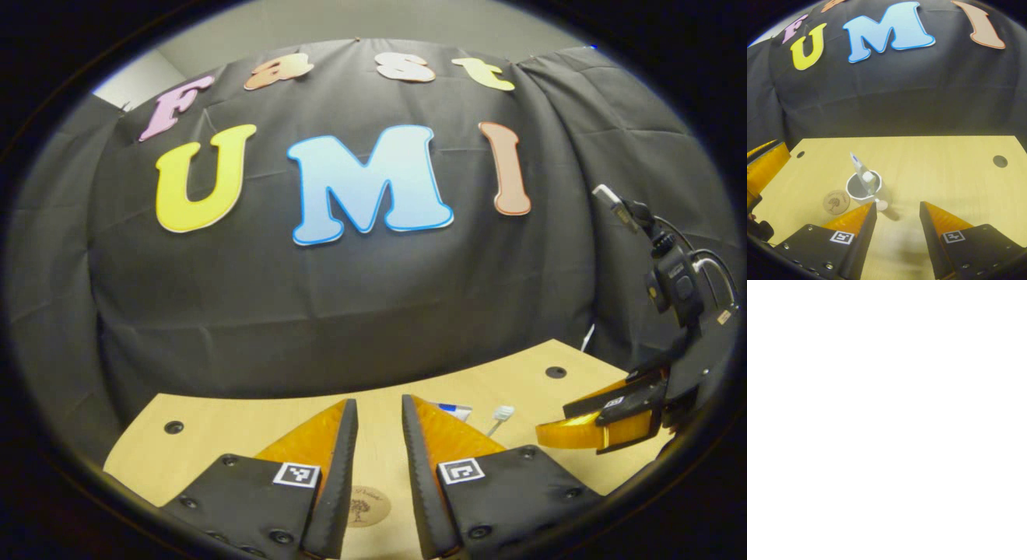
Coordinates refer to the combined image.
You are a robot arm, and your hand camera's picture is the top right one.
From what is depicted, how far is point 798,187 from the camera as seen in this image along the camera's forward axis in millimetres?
348

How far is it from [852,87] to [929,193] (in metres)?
0.526

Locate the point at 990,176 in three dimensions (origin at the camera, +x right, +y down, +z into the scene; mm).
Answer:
(273, 111, 248)

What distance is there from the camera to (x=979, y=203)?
0.662 feet

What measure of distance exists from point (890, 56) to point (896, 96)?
7.14 inches

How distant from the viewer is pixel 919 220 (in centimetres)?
20.9

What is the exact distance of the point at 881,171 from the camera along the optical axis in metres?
0.363

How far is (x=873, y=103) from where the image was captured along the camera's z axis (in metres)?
0.513

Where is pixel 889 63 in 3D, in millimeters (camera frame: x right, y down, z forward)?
(4, -319, 396)

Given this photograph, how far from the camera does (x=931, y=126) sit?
1.616 feet

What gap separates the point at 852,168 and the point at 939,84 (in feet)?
1.428

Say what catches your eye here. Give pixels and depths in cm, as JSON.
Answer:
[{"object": "wooden table", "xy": [962, 177], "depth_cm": 27.8}, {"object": "white-rimmed cup", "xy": [861, 191], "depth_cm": 27.8}, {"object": "toothpaste tube", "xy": [858, 165], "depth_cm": 20.8}, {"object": "round brown coaster", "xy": [836, 202], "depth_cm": 28.7}]

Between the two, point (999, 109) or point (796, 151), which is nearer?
point (999, 109)

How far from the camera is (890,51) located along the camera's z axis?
1.199 feet

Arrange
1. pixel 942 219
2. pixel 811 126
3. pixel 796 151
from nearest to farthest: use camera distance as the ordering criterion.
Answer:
1. pixel 942 219
2. pixel 796 151
3. pixel 811 126

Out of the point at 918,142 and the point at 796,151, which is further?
the point at 796,151

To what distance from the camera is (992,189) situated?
217 millimetres

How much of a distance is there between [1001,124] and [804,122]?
1.078 metres
